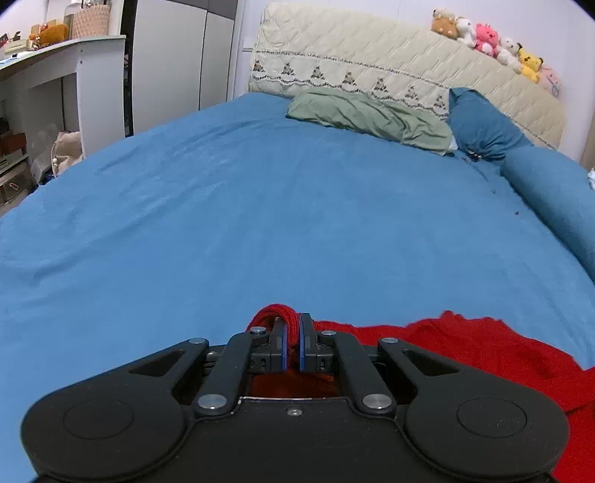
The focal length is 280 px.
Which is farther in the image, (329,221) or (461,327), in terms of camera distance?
(329,221)

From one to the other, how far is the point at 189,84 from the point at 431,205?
1.131 m

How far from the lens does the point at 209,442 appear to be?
0.044 metres

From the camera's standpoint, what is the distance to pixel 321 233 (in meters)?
0.358

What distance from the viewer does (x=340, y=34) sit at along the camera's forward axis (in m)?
1.084

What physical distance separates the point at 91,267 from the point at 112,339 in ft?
0.339

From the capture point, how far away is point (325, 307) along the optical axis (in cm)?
25.7

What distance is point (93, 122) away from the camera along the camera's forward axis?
0.583m

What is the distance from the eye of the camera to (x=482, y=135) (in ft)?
3.205

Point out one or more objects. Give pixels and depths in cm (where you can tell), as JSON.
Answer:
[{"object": "blue bed sheet", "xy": [260, 222], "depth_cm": 35.8}, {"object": "red knitted garment", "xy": [466, 346], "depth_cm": 22.2}, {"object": "white shelf", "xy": [73, 73]}, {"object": "blue pillow", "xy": [481, 124], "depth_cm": 97.4}, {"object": "green pillow", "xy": [368, 114], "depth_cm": 91.9}, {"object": "quilted headboard", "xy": [372, 49], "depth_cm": 108.4}]

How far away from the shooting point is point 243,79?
1.394 metres

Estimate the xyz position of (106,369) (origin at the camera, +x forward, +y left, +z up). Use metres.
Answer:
(0.162, 0.149, -0.097)

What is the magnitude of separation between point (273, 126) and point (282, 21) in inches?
33.27

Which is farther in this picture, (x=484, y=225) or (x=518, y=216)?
(x=518, y=216)

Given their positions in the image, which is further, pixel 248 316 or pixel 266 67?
pixel 266 67

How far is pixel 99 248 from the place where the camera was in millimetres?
265

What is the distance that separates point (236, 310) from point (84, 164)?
457 mm

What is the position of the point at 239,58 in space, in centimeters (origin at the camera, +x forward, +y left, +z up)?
(133.2, 32.7, 106.7)
